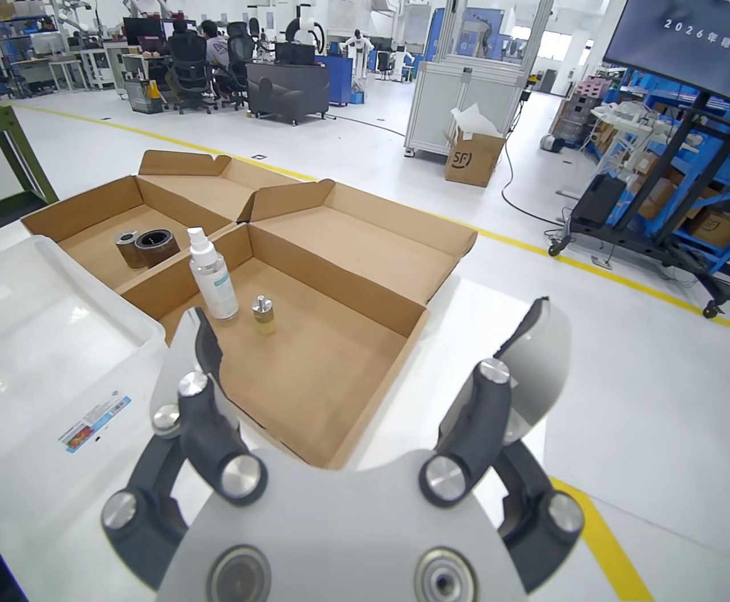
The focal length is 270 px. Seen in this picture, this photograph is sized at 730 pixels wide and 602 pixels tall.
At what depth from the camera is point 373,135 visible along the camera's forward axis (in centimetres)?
307.7

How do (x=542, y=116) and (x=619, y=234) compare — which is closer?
(x=619, y=234)

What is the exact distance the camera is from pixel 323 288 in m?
0.427

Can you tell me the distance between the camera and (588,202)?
5.244 feet

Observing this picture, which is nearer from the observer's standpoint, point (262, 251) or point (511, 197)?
point (262, 251)

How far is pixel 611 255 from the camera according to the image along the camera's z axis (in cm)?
168.8

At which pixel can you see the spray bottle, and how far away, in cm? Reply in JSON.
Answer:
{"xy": [212, 280], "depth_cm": 33.3}

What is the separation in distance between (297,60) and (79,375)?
3890 millimetres

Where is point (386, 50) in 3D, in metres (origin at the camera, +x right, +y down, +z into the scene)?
(0.619, -4.633, 5.124)

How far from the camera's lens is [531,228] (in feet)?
6.038

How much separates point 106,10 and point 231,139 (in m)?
4.116

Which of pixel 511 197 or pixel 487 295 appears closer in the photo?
pixel 487 295

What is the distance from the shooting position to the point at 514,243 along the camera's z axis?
1687 millimetres

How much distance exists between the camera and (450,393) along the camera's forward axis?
327 millimetres

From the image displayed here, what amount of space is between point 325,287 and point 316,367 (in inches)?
5.10

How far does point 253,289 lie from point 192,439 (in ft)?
1.255

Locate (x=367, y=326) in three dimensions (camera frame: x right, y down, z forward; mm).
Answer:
(16, 57, 393)

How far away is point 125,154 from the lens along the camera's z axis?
2.226m
